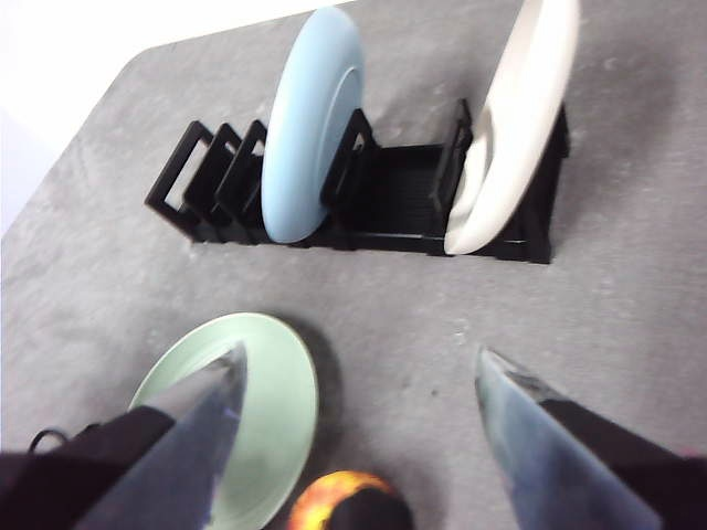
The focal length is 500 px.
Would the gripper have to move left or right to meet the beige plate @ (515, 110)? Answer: Right.
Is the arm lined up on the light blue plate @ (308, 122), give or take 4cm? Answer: No.
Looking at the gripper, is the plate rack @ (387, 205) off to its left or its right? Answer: Right.
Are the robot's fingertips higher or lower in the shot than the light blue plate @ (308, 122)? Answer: Lower.
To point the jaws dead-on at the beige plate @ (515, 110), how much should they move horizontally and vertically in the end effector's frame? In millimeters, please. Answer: Right 81mm, up 52mm.
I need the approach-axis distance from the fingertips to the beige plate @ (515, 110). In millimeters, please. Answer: Approx. 157mm.
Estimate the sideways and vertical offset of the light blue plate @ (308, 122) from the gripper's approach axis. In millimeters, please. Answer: Left 36mm, up 39mm.
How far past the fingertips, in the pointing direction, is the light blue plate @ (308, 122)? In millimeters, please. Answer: Approx. 240mm.
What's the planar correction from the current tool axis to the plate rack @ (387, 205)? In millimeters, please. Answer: Right 25mm, down 50mm.
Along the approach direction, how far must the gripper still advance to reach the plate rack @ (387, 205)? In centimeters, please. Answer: Approx. 35.4cm.
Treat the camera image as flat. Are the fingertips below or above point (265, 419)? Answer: Above.
